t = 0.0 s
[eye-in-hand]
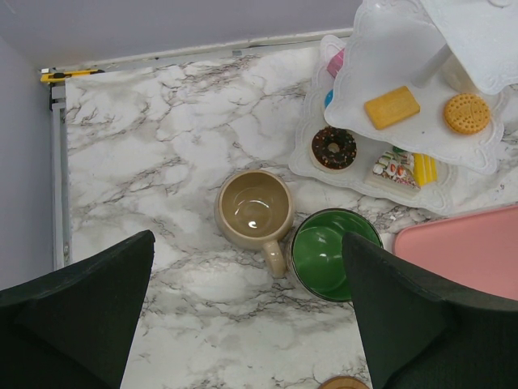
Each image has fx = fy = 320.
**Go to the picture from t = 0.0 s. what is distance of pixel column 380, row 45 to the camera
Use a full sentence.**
The distance from the camera to pixel column 380, row 45 is 14.5 inches.

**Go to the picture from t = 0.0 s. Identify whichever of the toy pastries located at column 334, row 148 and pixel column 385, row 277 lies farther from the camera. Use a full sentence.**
As for the toy pastries located at column 334, row 148 and pixel column 385, row 277, the farther away is the toy pastries located at column 334, row 148.

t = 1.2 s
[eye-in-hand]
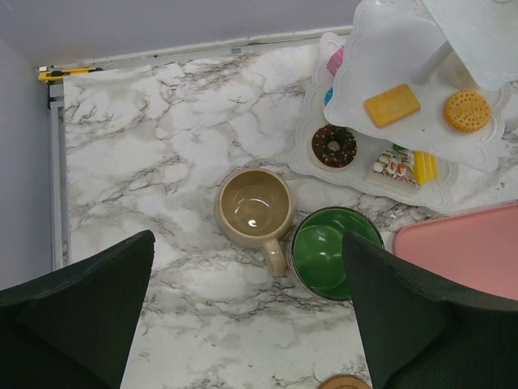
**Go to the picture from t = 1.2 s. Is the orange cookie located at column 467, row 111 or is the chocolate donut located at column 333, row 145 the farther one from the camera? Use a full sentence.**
Comparing the orange cookie located at column 467, row 111 with the chocolate donut located at column 333, row 145, the object at greater depth is the chocolate donut.

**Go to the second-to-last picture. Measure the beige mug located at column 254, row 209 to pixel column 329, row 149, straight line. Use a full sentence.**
The distance of the beige mug located at column 254, row 209 from pixel column 329, row 149 is about 5.6 inches.

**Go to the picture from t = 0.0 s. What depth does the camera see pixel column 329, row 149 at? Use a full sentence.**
The range from the camera to pixel column 329, row 149 is 18.2 inches.

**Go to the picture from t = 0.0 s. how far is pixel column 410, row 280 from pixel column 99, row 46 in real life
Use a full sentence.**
From pixel column 99, row 46 to pixel column 410, row 280 it is 22.3 inches.

